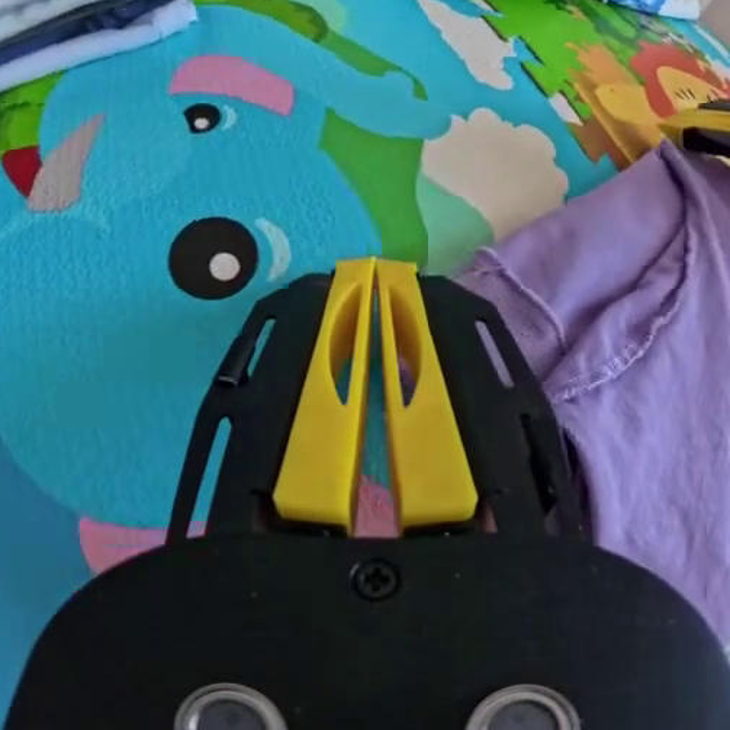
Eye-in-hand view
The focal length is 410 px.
Query: Work out how far pixel (335, 491) is from the camera's viewpoint.
Result: Roughly 72 millimeters.
Query: Pixel (563, 346) and pixel (215, 22): distance?
Result: approx 384 millimeters
Query: What's the depth of pixel (215, 22) in this frame?
Result: Roughly 259 millimeters from the viewpoint.
Query: Check which of pixel (563, 346) and pixel (585, 185) is farther from the camera.
Result: Pixel (585, 185) is further away.
Query: From where this photo was taken, how far away is pixel (176, 173)?
Result: 231 millimeters, roughly.
